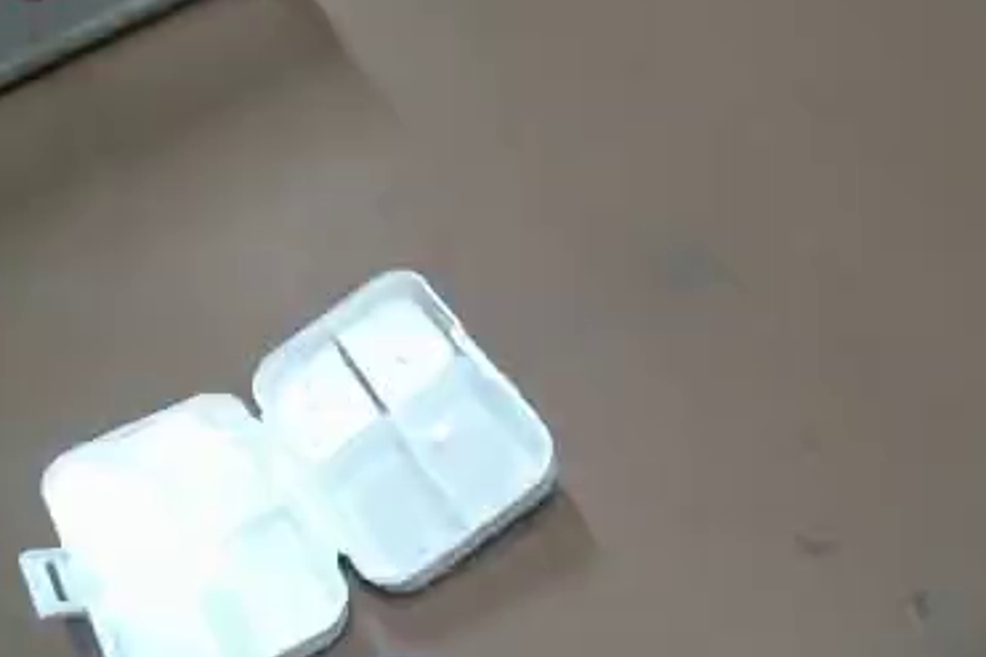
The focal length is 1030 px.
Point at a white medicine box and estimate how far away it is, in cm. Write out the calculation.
Location: (208, 520)
Edges: (80, 614), (504, 376)
Span in pixels = √((504 - 80)² + (614 - 376)²) = 486 px
Actual span ≈ 15.4 cm
Depth = focal length × actual span / span in pixels = 1030 × 15.4 / 486 = 32.6 cm
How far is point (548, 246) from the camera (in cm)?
40.6
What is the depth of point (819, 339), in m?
0.359
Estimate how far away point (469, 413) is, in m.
0.338
